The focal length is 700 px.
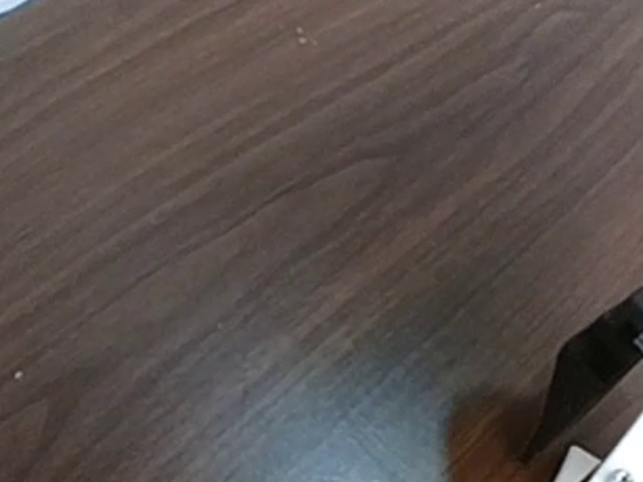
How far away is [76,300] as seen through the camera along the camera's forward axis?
31.0 cm

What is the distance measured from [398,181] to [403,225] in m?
0.027

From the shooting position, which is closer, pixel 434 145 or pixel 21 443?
pixel 21 443

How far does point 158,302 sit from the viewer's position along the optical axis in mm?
313

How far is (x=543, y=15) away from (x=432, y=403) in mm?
286

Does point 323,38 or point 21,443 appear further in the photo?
point 323,38

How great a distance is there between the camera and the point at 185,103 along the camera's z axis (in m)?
0.374

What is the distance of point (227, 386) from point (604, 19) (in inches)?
14.01

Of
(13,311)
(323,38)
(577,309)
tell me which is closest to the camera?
(13,311)

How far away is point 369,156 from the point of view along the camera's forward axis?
14.39 inches

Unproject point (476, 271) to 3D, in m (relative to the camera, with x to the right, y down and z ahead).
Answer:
(0.075, 0.014, 0.334)

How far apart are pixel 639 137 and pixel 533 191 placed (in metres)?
0.093

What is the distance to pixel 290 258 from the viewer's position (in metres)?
0.330

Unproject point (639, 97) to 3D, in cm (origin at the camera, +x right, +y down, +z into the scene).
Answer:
(19.9, -9.6, 41.4)

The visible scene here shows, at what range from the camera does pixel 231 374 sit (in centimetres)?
29.8

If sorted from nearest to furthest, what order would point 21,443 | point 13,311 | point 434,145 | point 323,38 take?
point 21,443
point 13,311
point 434,145
point 323,38

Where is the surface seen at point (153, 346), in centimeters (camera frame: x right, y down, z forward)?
(-7.4, 4.5, 30.2)

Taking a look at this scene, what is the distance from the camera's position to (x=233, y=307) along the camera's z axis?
0.315 meters

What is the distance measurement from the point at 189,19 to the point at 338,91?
0.104 metres

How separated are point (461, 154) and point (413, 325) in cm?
10.7

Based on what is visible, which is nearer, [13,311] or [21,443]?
[21,443]

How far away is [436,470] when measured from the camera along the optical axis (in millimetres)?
282

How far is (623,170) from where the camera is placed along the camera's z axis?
1.243 ft
